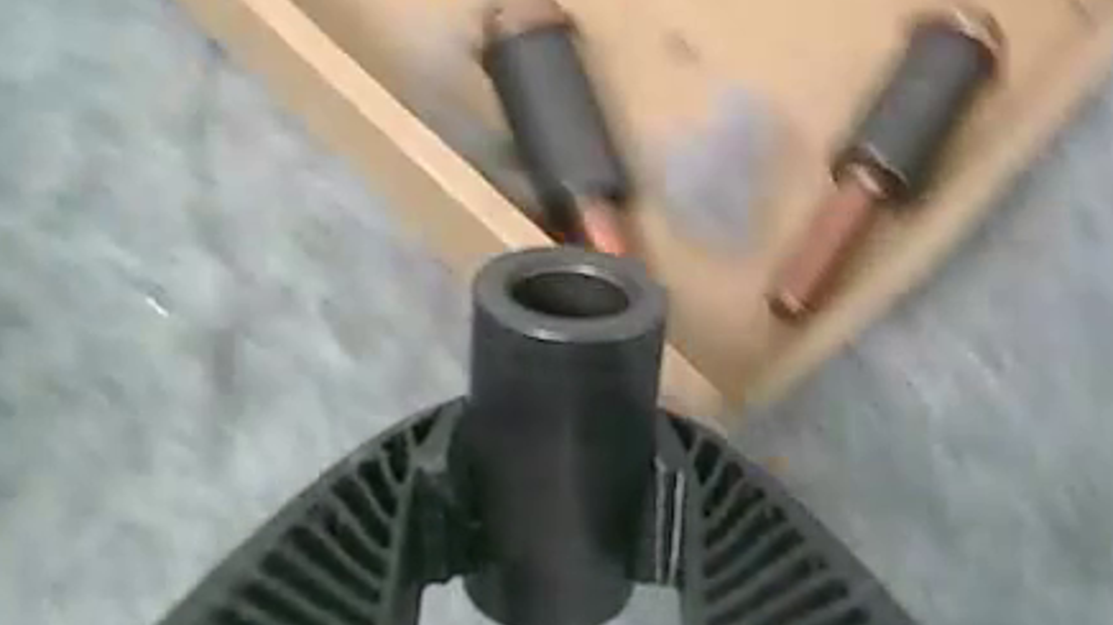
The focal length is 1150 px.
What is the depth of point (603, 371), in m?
0.11
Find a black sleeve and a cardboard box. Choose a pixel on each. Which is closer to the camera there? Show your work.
Black sleeve: at (560, 381), depth ≈ 10.7 cm
Cardboard box: at (276, 34), depth ≈ 19.2 cm
Compare the depths: 10.7 < 19.2
Closer to the camera: black sleeve
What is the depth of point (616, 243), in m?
0.21
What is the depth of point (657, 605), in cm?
19.2
